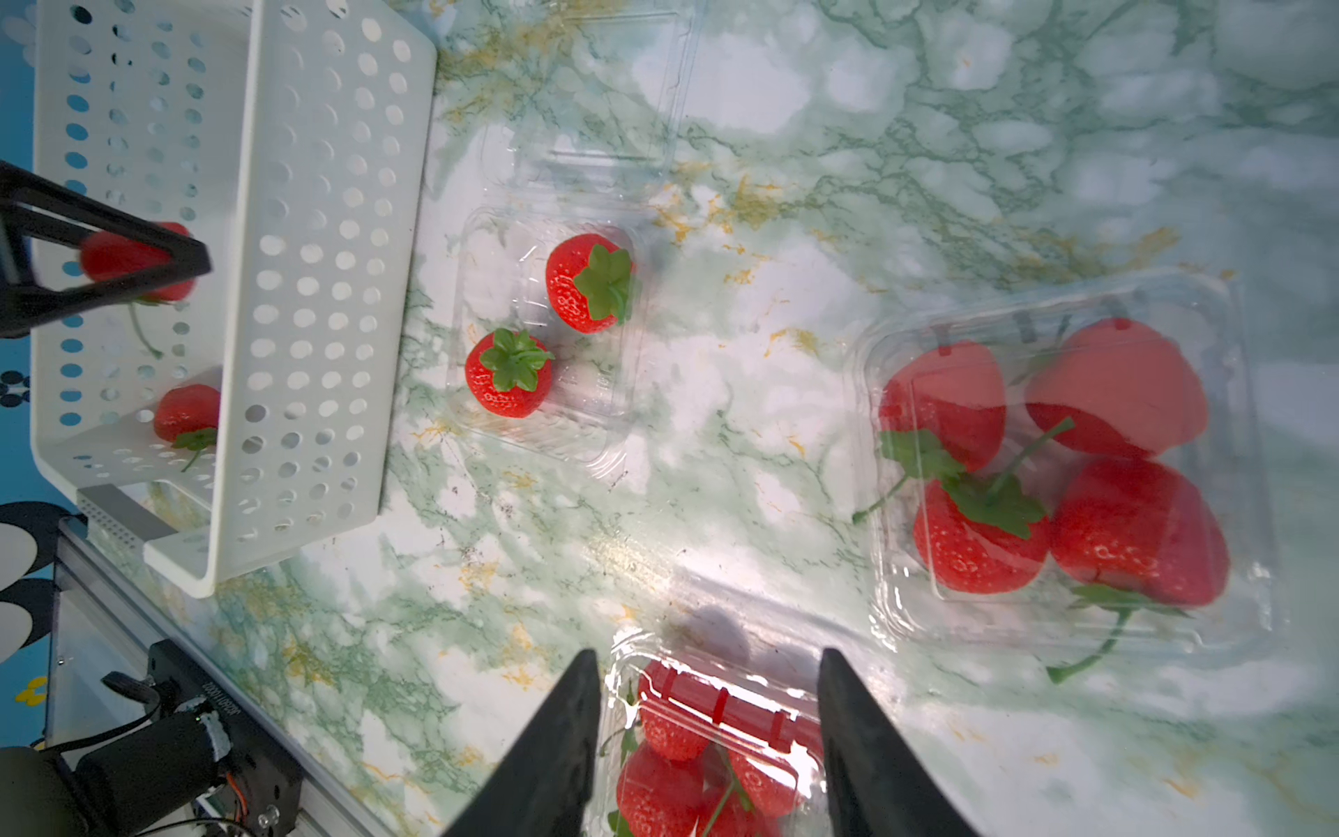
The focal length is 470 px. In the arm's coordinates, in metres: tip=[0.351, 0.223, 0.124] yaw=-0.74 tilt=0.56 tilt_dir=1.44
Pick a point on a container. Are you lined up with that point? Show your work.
Container: at (1085, 347)
Where the gripper would land: (785, 532)
Gap right in the image ≈ 0.093 m
Gap up in the image ≈ 0.069 m
Image right, in the arm's axes = (cos(yaw), sin(yaw)) = (cos(-0.74), sin(-0.74)) = (0.738, -0.674)
Image up, in the arm's axes = (-sin(yaw), cos(yaw)) = (0.674, 0.738)
Move = gap right * image right + gap up * image up = 0.093 * (0.738, -0.674) + 0.069 * (0.674, 0.738) = (0.115, -0.012) m
Goal = tip + move = (0.351, 0.223) + (0.115, -0.012) = (0.466, 0.211) m
Length of the move = sqrt(0.115^2 + (-0.012)^2) = 0.116 m
Lined up (within 0.02 m)? 0.116 >= 0.02, so no
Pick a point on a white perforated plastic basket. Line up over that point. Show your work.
White perforated plastic basket: at (286, 152)
Where the gripper would land: (785, 532)
Gap right in the image ≈ -0.201 m
Gap up in the image ≈ 0.150 m
Image right, in the arm's axes = (cos(yaw), sin(yaw)) = (cos(-0.74), sin(-0.74)) = (0.738, -0.674)
Image up, in the arm's axes = (-sin(yaw), cos(yaw)) = (0.674, 0.738)
Move = gap right * image right + gap up * image up = -0.201 * (0.738, -0.674) + 0.150 * (0.674, 0.738) = (-0.047, 0.246) m
Goal = tip + move = (0.351, 0.223) + (-0.047, 0.246) = (0.304, 0.469) m
Length of the move = sqrt((-0.047)^2 + 0.246^2) = 0.250 m
Already lined up (within 0.02 m)? 0.250 >= 0.02, so no
